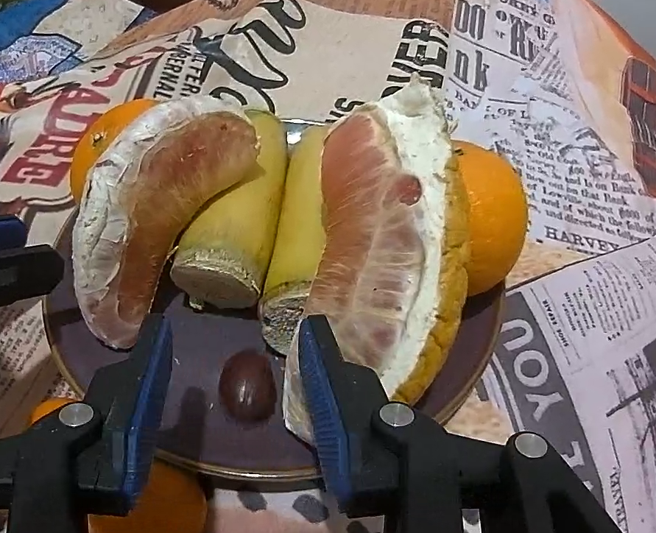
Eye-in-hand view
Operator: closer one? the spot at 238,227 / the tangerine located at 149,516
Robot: The tangerine located at 149,516.
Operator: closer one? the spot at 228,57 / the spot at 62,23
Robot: The spot at 228,57.
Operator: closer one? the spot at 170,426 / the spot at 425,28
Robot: The spot at 170,426.
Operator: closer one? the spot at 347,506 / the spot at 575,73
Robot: The spot at 347,506.
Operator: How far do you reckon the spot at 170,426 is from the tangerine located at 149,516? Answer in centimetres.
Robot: 3.6 centimeters.
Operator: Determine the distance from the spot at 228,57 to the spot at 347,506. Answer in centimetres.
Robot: 32.9 centimeters.
